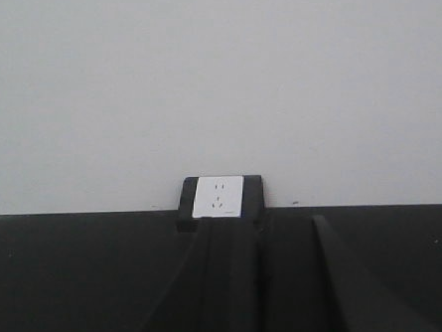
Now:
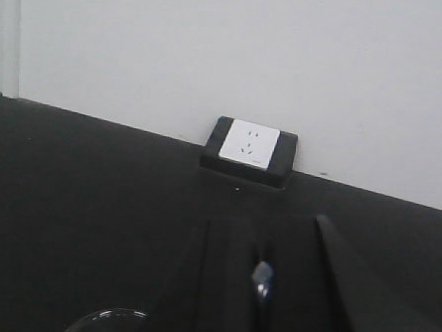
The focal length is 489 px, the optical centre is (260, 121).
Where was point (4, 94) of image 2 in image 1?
out of view
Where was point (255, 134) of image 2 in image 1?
[221, 186]
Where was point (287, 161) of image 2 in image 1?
[258, 202]
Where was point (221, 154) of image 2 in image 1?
[195, 215]
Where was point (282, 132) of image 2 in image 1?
[245, 177]
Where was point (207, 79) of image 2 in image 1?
[162, 147]
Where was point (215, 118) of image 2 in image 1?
[181, 181]
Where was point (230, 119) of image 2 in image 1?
[195, 178]
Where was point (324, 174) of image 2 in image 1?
[295, 203]
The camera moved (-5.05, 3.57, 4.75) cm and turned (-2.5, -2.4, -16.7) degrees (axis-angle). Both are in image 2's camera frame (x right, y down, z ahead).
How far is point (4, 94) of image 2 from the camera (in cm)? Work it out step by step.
In image 1: out of view, so can't triangulate
Depth ≈ 96.2 cm
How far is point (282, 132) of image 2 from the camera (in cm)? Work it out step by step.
In image 1: (245, 177)
Lens distortion: small
With the camera's turn undone = (245, 177) rotated by (2.5, 2.4, 16.7) degrees = (253, 152)
Disparity in x = 253 − 282 = -29 px
Pixels from centre = 253 − 260 = -7 px
Depth = (focal length × move right − pixels from centre × move ahead) ÷ disparity = (489 × (-5.05) − (-7) × 4.75) ÷ (-29) = (-2469.45 − (-33.25)) ÷ (-29) = -2436.2 ÷ (-29) = 84.0 cm
